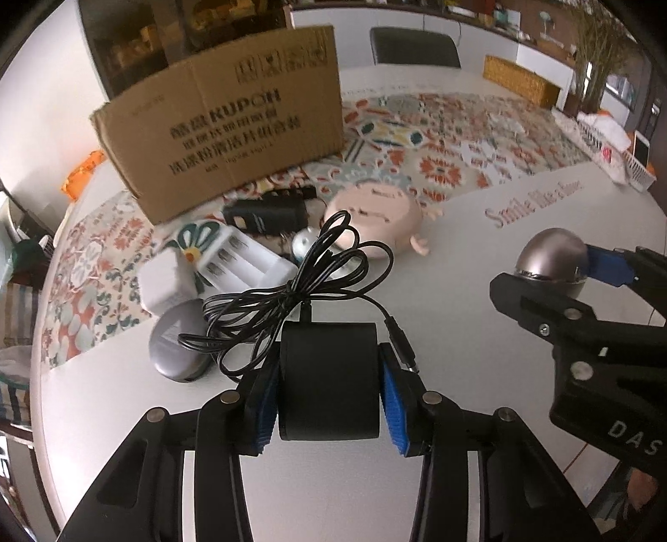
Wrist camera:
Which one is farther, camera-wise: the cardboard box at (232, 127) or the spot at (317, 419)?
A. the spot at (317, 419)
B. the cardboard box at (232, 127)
B
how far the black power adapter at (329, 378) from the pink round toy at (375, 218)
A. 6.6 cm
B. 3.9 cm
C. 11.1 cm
C
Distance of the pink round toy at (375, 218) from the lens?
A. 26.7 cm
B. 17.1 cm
B
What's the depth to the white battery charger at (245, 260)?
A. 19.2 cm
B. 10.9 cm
A
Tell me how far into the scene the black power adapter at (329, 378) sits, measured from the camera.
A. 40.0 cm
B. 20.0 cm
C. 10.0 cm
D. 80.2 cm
C
